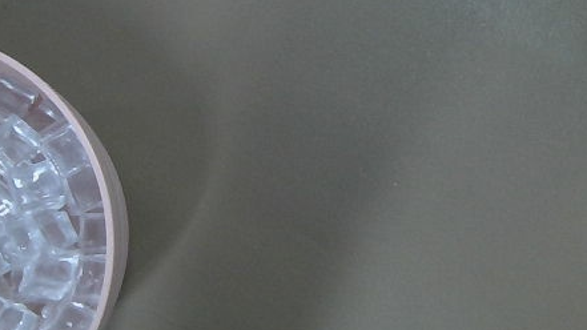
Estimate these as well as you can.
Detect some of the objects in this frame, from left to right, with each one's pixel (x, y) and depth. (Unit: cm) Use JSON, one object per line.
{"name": "clear plastic cube", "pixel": [36, 185], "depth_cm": 32.0}
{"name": "clear plastic cube", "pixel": [44, 117], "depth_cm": 33.0}
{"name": "clear plastic cube", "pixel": [51, 276], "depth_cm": 32.1}
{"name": "clear plastic cube", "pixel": [56, 228], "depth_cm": 32.6}
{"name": "clear plastic cube", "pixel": [63, 147], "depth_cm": 30.2}
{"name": "clear plastic cube", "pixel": [84, 189], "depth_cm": 31.5}
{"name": "clear plastic cube", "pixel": [89, 285], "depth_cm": 32.2}
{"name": "clear plastic cube", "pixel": [91, 226], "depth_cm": 32.4}

